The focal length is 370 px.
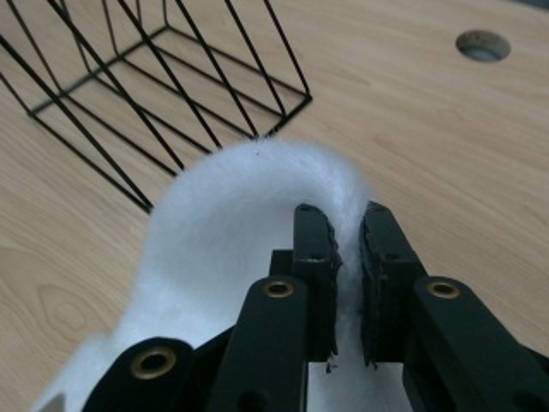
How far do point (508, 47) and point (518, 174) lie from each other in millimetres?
145

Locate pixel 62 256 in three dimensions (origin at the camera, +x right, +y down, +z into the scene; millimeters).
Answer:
(-141, 34, 262)

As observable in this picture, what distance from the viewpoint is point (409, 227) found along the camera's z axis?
9.39 inches

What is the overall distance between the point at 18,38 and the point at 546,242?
1.693 ft

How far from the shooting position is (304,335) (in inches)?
2.31

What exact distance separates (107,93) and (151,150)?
8.9 centimetres

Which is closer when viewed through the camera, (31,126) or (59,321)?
(59,321)

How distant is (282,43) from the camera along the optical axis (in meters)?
0.355

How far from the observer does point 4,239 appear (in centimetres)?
27.6

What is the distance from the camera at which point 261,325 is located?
0.061m

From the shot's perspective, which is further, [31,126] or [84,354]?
[31,126]

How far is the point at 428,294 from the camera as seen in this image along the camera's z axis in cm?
6.7

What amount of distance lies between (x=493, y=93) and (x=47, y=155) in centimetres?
36.5

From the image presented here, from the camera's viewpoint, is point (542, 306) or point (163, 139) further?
point (163, 139)

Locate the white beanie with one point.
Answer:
(246, 206)

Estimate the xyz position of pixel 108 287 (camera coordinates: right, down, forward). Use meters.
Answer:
(-0.104, 0.052, 0.245)

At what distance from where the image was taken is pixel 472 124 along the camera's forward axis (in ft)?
0.907

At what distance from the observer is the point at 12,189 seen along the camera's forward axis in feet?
0.984
